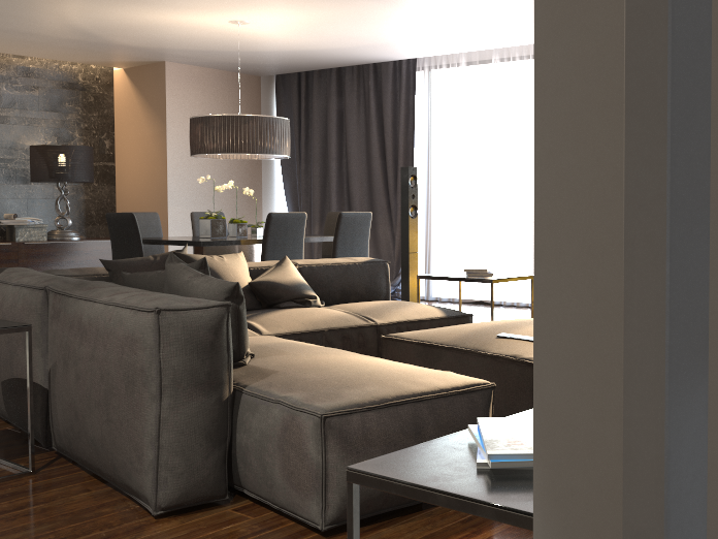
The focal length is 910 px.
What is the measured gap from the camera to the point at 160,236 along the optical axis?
8018 millimetres

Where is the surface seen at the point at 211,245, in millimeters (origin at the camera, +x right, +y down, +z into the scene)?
(-1057, -177, 6681)

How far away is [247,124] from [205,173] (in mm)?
2888

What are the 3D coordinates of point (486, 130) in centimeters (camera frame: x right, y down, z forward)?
(130, -141, 913)

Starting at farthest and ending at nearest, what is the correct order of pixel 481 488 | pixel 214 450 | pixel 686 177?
pixel 214 450 > pixel 481 488 > pixel 686 177

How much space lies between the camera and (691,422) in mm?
553

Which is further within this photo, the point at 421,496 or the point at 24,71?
the point at 24,71

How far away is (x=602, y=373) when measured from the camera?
909 mm

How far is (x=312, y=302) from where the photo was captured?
5.02 meters

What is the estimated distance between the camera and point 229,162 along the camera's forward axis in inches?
399

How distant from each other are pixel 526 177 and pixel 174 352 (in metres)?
6.46

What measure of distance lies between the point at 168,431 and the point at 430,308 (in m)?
2.47

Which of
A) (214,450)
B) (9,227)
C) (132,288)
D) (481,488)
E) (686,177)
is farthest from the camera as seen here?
(9,227)

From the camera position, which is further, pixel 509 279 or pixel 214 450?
pixel 509 279

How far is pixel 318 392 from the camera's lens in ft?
9.59

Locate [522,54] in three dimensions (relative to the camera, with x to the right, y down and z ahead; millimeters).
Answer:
(1614, -2122, 8808)

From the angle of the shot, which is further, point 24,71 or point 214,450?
point 24,71

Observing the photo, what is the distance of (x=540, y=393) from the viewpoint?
0.98 meters

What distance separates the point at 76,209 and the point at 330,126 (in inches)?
111

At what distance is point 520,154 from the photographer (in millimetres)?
8917

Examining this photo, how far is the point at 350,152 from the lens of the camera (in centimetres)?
996

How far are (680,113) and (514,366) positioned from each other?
10.4 ft

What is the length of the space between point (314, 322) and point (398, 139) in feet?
17.1
